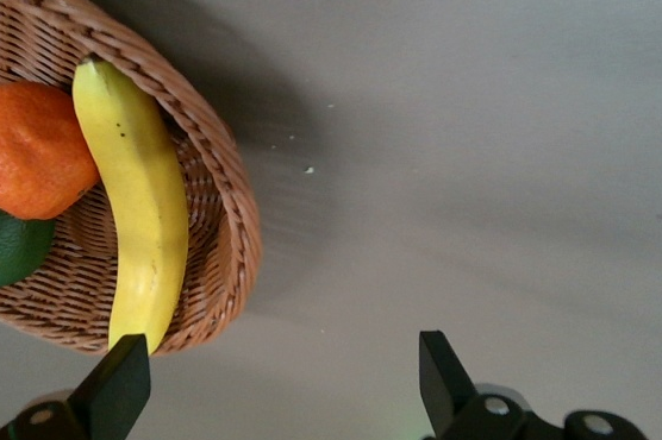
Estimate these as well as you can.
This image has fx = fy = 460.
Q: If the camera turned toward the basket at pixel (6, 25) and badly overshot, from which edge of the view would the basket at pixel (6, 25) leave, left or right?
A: Right
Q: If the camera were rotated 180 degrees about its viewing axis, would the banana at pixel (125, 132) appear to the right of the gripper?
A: Yes
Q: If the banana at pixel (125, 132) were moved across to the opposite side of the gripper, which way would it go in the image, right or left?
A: Right
